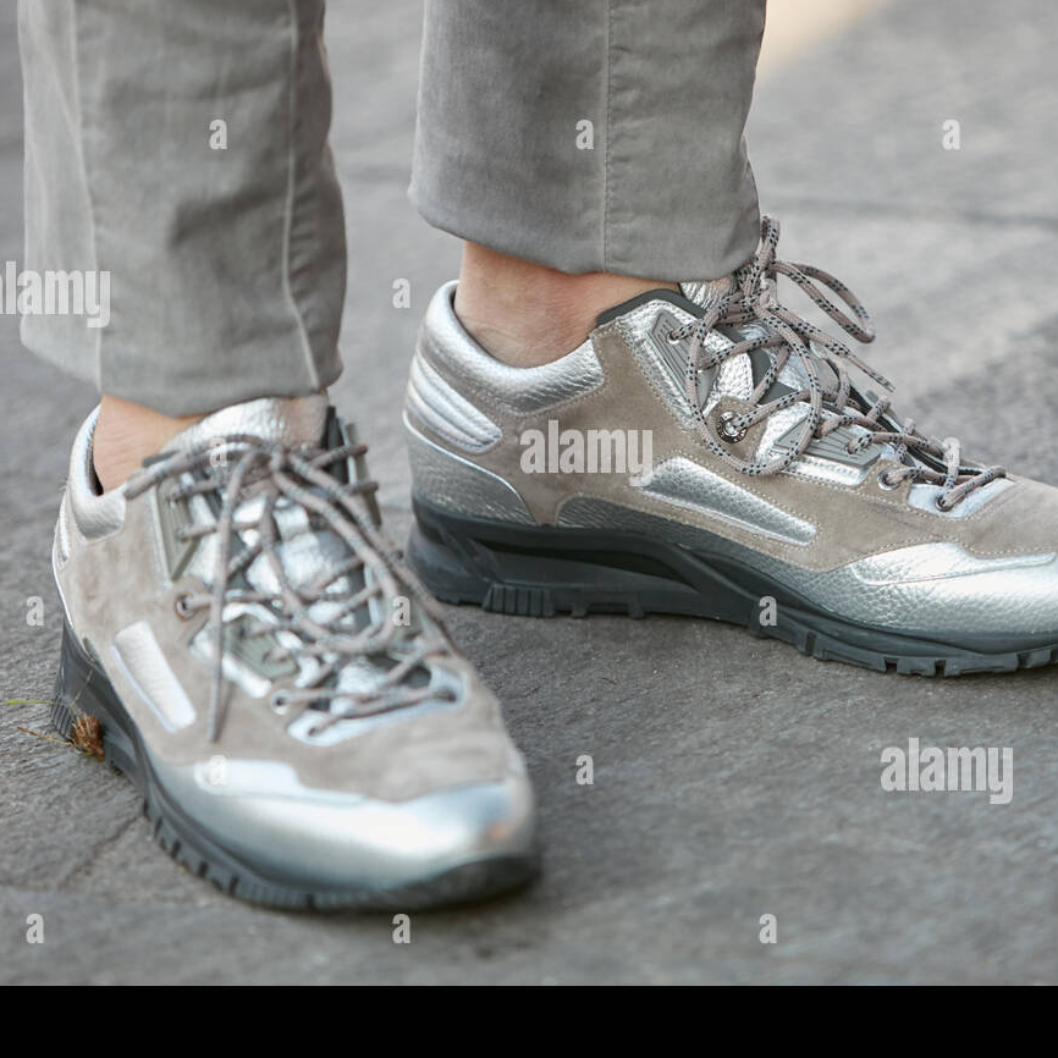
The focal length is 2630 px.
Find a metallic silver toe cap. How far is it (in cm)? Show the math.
Location: (348, 825)
Edges: (164, 793), (533, 837)
Size in the image = sqrt((533 - 164)^2 + (837 - 793)^2) = 372 px
True size: about 11.1 cm
Depth = focal length * true size / size in the image = 2630 * 11.1 / 372 = 78.5 cm
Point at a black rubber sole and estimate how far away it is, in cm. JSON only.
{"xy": [699, 590], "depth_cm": 96.3}
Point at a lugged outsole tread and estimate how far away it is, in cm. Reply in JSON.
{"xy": [815, 644], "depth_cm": 94.0}
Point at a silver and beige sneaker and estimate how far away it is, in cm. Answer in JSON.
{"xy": [755, 492], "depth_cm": 93.2}
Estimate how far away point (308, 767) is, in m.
0.798
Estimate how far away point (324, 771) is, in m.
0.796
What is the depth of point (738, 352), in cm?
92.9
